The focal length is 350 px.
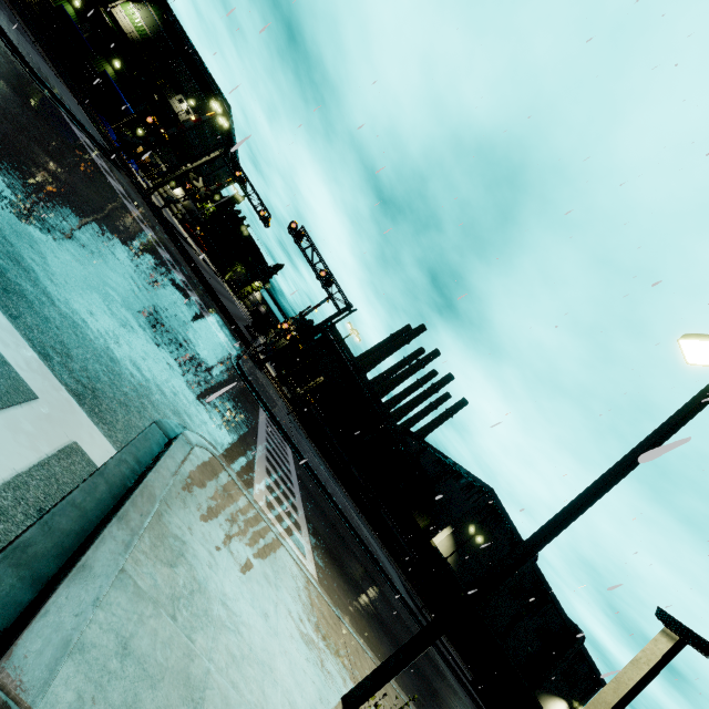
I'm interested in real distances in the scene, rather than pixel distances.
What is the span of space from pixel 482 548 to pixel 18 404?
190ft

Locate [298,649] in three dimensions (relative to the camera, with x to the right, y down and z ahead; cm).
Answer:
(-81, 426, 511)

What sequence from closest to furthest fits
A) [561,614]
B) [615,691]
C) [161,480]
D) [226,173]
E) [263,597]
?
[161,480], [263,597], [615,691], [561,614], [226,173]

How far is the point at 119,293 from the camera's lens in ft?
27.8

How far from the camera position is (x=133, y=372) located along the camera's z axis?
6449 millimetres

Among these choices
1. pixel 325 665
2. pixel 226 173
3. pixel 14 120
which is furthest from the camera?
pixel 226 173

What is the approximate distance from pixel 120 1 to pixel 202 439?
6604 centimetres

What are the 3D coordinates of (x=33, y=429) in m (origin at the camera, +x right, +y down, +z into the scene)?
(-3.16, 0.74, 3.49)

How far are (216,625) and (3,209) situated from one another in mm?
6961

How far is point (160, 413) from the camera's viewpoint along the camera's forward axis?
642cm

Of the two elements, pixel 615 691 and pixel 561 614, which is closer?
pixel 615 691

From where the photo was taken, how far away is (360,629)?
9.76 meters

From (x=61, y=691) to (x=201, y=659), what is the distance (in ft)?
4.80

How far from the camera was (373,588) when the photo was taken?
15750 mm

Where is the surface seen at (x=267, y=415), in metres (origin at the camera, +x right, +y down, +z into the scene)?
(-4.44, 3.14, 18.11)

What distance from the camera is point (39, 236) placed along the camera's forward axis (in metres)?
6.32

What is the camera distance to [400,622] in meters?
16.9

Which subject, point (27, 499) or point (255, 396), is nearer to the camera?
point (27, 499)

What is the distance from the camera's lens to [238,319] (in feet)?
159

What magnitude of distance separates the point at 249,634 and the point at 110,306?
6.63 metres

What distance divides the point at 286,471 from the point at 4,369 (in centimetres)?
1122

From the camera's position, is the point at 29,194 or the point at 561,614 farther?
the point at 561,614

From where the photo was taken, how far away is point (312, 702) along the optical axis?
4.58 m
